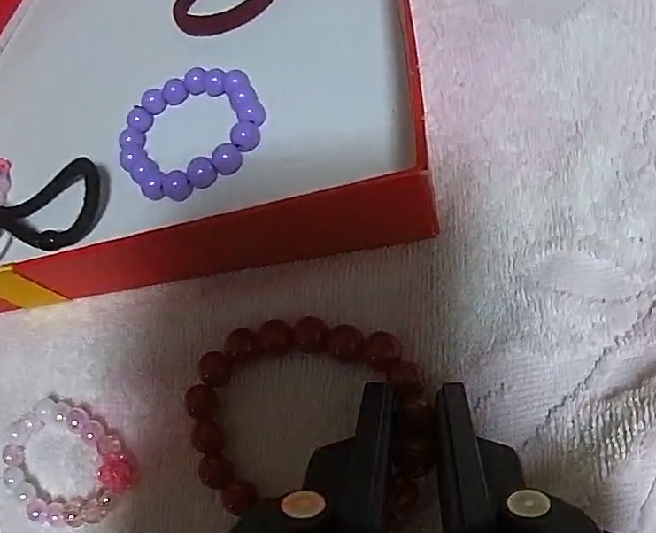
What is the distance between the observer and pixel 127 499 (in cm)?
13.5

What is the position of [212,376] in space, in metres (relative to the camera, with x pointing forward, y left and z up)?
(0.141, 0.031, -0.029)

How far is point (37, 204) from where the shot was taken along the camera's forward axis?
19.3 cm

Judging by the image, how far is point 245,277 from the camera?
155mm

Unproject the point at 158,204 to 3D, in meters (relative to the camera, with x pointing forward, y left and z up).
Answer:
(0.176, 0.057, 0.020)

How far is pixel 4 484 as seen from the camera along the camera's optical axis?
0.490 feet

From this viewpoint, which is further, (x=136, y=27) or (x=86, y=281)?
(x=136, y=27)

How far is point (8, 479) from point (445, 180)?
0.171 meters

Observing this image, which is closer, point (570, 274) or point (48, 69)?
point (570, 274)

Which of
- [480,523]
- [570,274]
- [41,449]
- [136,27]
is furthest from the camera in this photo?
[136,27]

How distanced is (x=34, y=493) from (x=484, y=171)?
0.171 metres

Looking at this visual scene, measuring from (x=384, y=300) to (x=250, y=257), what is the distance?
0.128 ft

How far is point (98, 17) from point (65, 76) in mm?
46

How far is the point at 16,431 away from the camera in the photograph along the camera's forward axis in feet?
0.514

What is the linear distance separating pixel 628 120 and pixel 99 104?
20.6 centimetres

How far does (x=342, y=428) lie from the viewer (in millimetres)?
128

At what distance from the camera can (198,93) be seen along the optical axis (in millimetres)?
194

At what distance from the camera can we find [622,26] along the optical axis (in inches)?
6.59

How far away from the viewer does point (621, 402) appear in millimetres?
109

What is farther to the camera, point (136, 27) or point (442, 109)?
point (136, 27)

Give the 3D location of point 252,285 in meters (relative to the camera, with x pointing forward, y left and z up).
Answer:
(0.153, 0.021, -0.005)

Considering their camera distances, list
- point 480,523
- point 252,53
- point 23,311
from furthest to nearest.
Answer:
point 252,53
point 23,311
point 480,523

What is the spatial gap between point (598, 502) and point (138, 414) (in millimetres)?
121
